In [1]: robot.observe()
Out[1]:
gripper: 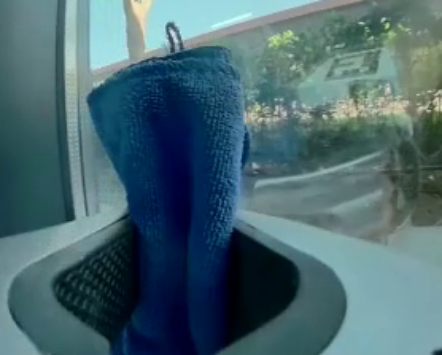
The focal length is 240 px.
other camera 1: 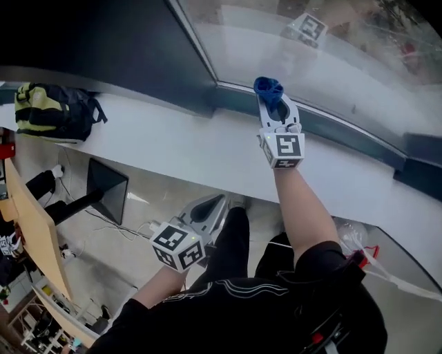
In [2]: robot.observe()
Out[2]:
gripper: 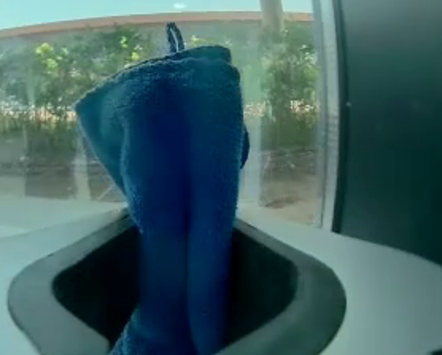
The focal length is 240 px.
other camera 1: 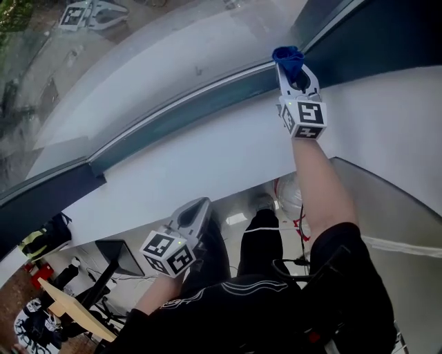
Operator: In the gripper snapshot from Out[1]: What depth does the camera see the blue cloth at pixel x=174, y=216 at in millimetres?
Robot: 89 mm
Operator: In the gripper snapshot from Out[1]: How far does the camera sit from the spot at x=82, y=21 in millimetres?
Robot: 164 mm
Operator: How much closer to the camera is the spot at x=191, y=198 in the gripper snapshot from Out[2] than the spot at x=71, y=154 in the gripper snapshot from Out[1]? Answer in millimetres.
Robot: 107 mm
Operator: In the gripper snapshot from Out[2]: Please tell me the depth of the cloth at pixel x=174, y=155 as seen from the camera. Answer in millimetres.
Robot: 83 mm
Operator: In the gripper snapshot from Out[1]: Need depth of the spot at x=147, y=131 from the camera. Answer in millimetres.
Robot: 83 mm
